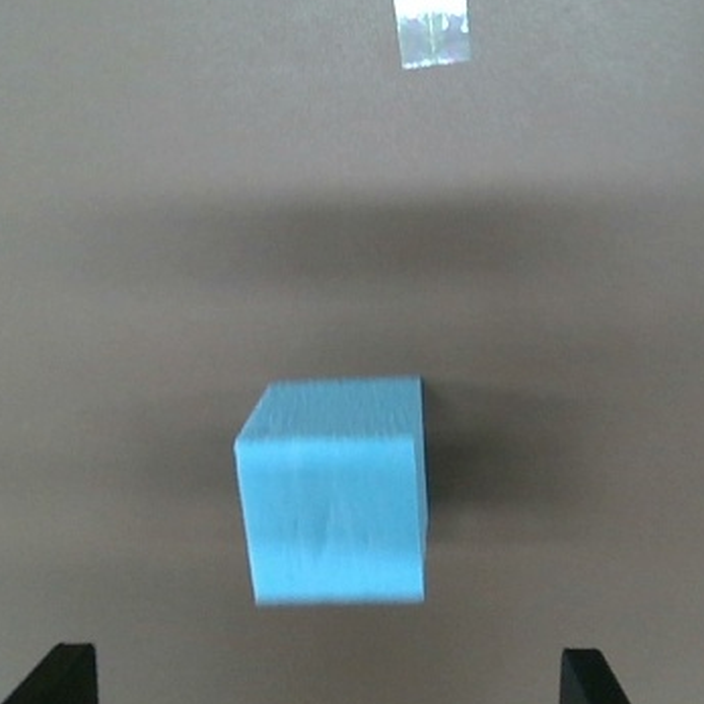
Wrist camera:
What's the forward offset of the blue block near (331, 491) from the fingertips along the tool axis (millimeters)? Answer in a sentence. The forward distance from the fingertips along the gripper's axis to the blue block near (331, 491) is 101mm.
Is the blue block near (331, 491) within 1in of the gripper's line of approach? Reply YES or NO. YES
